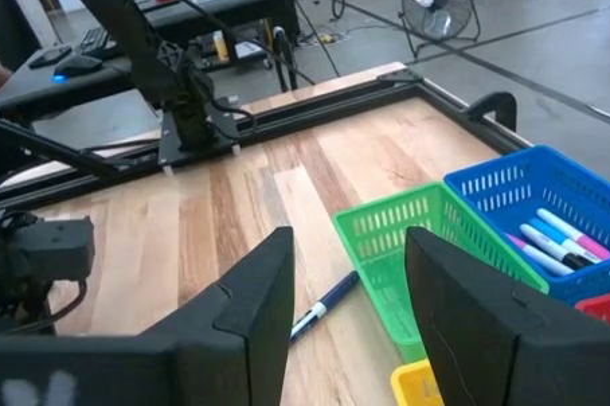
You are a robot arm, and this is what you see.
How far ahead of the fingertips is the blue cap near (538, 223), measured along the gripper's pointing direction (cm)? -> Roughly 26.9 cm.
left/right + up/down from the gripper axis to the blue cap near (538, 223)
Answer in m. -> Right 0.206 m, down 0.139 m.
